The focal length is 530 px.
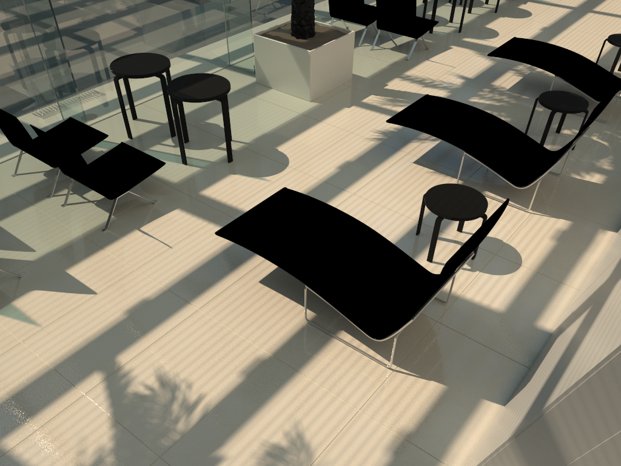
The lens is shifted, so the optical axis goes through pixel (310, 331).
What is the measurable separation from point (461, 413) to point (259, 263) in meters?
2.26

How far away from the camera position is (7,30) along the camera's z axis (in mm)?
5478

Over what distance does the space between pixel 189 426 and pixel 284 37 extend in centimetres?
588

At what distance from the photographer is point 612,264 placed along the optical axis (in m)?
3.95

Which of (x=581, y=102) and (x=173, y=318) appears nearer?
(x=173, y=318)

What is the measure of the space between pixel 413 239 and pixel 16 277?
367cm

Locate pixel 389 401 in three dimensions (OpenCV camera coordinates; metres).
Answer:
(0.57, 0.51, 3.83)

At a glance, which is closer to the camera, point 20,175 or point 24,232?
point 24,232

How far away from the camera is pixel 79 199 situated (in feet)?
18.2

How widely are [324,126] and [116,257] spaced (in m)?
3.32

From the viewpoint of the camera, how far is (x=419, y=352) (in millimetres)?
4152

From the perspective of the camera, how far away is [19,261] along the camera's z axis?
486 centimetres

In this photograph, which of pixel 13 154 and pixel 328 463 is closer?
pixel 328 463

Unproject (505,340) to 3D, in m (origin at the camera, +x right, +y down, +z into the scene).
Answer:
(1.57, 0.07, 4.25)

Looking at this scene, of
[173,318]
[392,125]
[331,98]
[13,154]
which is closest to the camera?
[173,318]

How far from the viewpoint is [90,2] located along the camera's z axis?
236 inches

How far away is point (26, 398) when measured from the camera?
381cm

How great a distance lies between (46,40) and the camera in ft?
18.4

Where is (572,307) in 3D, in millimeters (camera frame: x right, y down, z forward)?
(2107, -189, 4248)

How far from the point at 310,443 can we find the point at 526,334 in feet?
6.69

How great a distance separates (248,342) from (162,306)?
34.0 inches

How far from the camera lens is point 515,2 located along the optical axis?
10430mm

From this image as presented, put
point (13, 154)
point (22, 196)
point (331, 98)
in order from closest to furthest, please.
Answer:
point (22, 196) < point (13, 154) < point (331, 98)
